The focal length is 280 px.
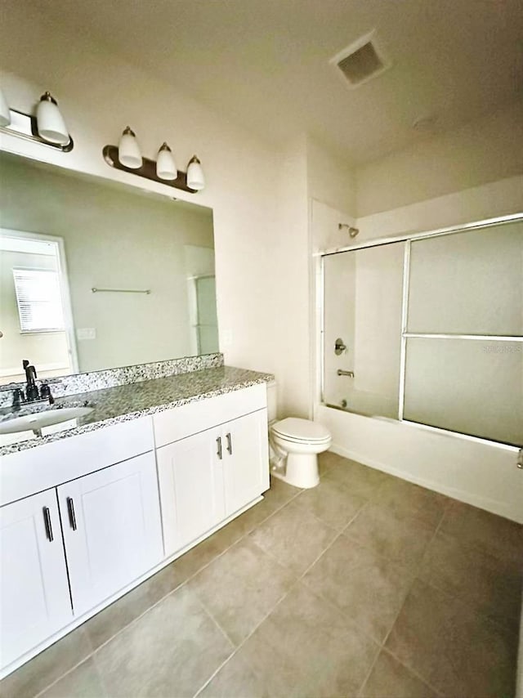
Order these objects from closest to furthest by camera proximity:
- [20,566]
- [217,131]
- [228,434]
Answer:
[20,566] < [228,434] < [217,131]

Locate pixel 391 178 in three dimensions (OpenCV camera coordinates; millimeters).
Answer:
(1202, -1571, 2576)

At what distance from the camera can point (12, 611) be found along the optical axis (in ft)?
3.17

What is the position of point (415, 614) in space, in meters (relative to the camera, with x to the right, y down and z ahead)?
(0.64, 1.10, 1.16)

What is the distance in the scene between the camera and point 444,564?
1383mm

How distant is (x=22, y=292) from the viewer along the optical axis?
133cm

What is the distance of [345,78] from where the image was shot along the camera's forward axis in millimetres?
1707

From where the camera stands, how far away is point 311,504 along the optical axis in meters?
1.83

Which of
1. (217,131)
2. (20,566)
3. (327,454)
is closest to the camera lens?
(20,566)

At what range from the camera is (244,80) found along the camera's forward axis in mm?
1701

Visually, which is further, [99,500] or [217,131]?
[217,131]

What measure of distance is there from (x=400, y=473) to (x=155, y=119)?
288 centimetres

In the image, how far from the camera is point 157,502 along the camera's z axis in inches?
51.8

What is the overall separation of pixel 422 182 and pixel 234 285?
187cm

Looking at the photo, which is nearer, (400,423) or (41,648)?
(41,648)

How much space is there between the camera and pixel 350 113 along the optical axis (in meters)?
2.00

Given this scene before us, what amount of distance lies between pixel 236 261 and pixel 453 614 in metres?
2.28

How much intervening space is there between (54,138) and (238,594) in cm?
225

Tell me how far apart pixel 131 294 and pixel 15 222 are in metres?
0.59

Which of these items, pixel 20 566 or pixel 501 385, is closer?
pixel 20 566

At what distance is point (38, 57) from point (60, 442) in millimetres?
1725

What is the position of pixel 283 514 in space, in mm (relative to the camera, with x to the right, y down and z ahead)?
(135, 1035, 1748)

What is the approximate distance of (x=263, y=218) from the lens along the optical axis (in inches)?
93.2
